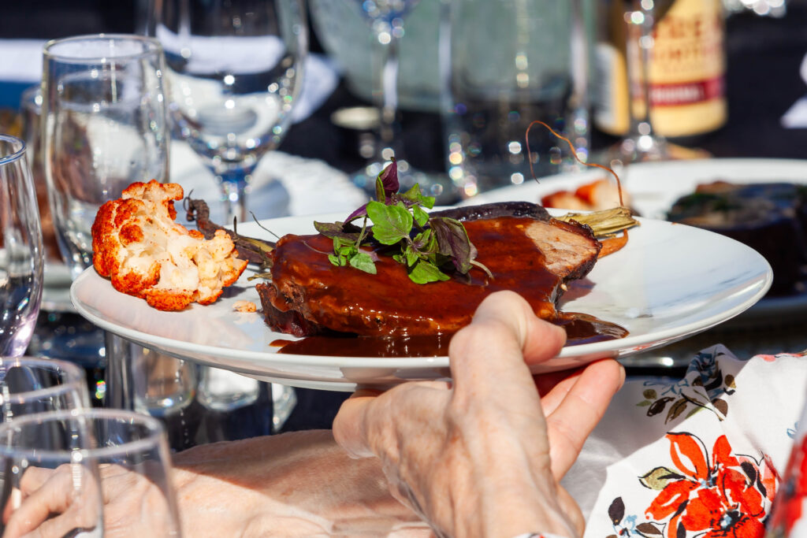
How far away from the viewer does the glazed meat at [431, 305] sit?
(A) 13.5 inches (B) 21.4 inches
B
Compute the depth difference, the roasted cauliflower steak at [160, 249] minus the plate rim at [414, 364].
(A) 3.8 inches (B) 2.6 inches
A
Can you tell how much farther the camera is from the point at [224, 148] than from the microgreen garnish at [401, 233]?
(A) 6.3 inches (B) 9.8 inches
B
Based on this photo, what's the distance between the microgreen garnish at [401, 233] and the plate rim at [414, 364]?
(A) 1.7 inches (B) 3.0 inches
B
At what distance from the camera does the point at [167, 221] appear?
(A) 24.1 inches (B) 46.3 inches
A
If I'm looking through this camera, how far away is the point at [290, 252]?
(A) 22.6 inches (B) 10.7 inches
A
Tell me the distance from the viewpoint to the point at [362, 291].
(A) 46.4 inches (B) 100.0 inches (C) 10.0 inches (D) 21.6 inches
D
